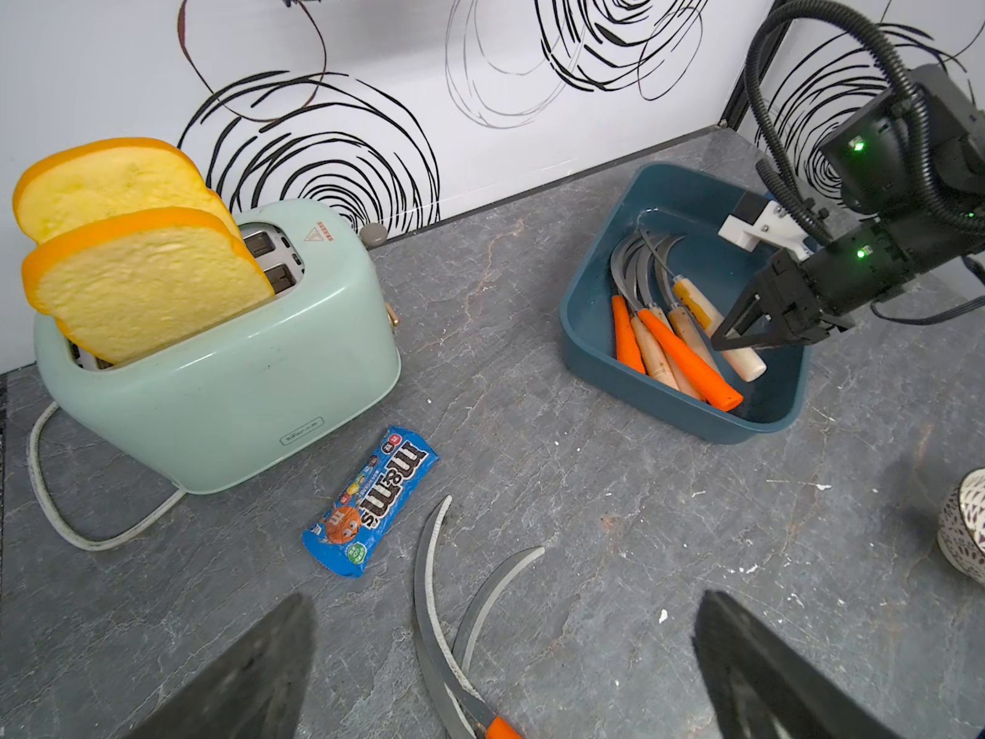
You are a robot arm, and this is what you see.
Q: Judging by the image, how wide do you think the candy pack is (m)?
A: 0.052 m
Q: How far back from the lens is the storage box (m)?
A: 0.413 m
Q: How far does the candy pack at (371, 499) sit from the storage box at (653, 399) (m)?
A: 0.285 m
